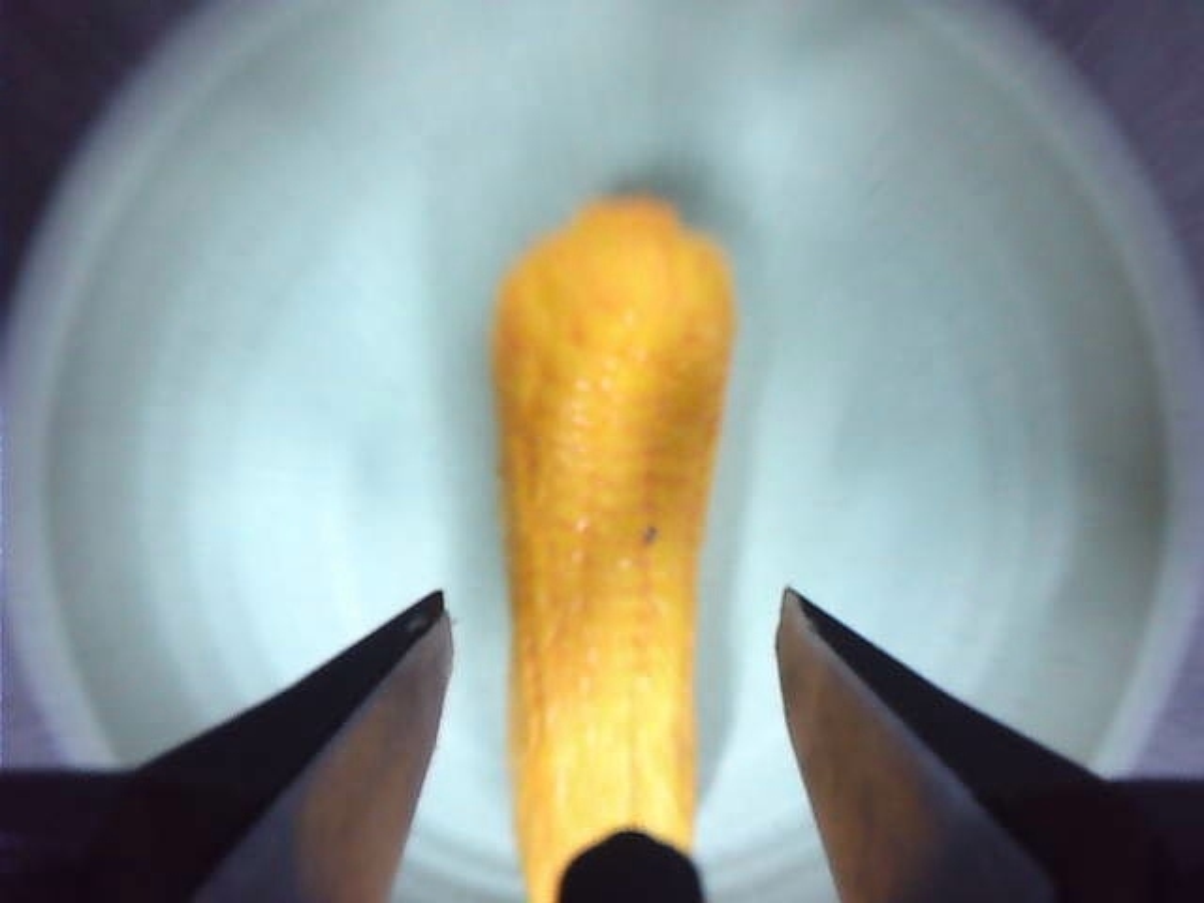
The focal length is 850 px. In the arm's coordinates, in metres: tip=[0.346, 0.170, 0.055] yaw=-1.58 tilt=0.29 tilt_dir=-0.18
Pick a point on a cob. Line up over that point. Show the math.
Cob: at (612, 565)
Going straight down, the gripper lands at: (614, 603)
Error right in the image ≈ 0.000 m
Error up in the image ≈ 0.006 m
Image right, in the arm's axes = (cos(yaw), sin(yaw)) = (cos(-1.58), sin(-1.58)) = (-0.009, -1.000)
Image up, in the arm's axes = (-sin(yaw), cos(yaw)) = (1.000, -0.009)
Move = error right × image right + error up × image up = 0.000 × (-0.009, -1.000) + 0.006 × (1.000, -0.009) = (0.006, 0.000) m
Goal = tip + move = (0.346, 0.170) + (0.006, 0.000) = (0.352, 0.170) m
Distance to move = √(0.006² + 0.000²) = 0.006 m
Already lined up (within 0.02 m)? 0.006 < 0.02, so yes
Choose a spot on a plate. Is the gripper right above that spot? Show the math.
Plate: at (224, 416)
Going straight down, the gripper lands at: (614, 603)
Error right in the image ≈ -0.072 m
Error up in the image ≈ 0.028 m
Image right, in the arm's axes = (cos(yaw), sin(yaw)) = (cos(-1.58), sin(-1.58)) = (-0.009, -1.000)
Image up, in the arm's axes = (-sin(yaw), cos(yaw)) = (1.000, -0.009)
Move = error right × image right + error up × image up = -0.072 × (-0.009, -1.000) + 0.028 × (1.000, -0.009) = (0.029, 0.072) m
Goal = tip + move = (0.346, 0.170) + (0.029, 0.072) = (0.375, 0.242) m
Distance to move = √(0.029² + 0.072²) = 0.078 m
Lined up (within 0.02 m)? 0.078 ≥ 0.02, so no
